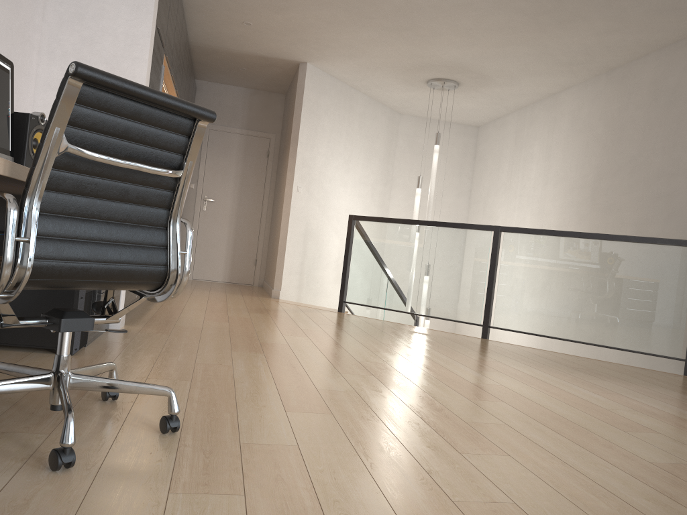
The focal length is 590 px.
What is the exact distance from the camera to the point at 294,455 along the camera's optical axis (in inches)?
69.3

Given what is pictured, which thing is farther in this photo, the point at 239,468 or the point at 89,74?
the point at 239,468

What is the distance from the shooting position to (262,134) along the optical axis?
8.22m

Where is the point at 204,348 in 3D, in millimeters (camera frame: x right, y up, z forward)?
(-767, -501, 3276)

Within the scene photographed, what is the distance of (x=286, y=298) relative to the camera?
6843 millimetres

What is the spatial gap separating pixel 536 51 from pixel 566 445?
442 cm

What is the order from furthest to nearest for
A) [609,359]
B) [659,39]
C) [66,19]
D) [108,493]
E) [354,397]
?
[609,359] → [659,39] → [66,19] → [354,397] → [108,493]

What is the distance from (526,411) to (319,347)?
4.84 ft

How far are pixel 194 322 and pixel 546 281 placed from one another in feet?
9.42

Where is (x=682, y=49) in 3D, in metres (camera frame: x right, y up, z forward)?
(2.81, 1.72, 4.94)

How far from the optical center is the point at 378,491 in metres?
1.56

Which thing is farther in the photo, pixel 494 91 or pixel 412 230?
pixel 494 91

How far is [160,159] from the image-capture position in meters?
1.73

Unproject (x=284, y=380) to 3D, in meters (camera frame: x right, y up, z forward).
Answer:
(-0.27, -0.56, 2.72)

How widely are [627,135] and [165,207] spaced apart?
4962 millimetres

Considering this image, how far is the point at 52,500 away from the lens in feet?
4.28

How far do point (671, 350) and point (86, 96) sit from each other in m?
4.44

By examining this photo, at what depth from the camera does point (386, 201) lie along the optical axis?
8534 millimetres

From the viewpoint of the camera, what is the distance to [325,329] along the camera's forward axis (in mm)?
4628

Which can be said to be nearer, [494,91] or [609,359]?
[609,359]

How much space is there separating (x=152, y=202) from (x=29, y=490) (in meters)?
0.82

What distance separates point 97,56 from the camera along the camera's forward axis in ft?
11.5

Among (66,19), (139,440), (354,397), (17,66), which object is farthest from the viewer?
(66,19)
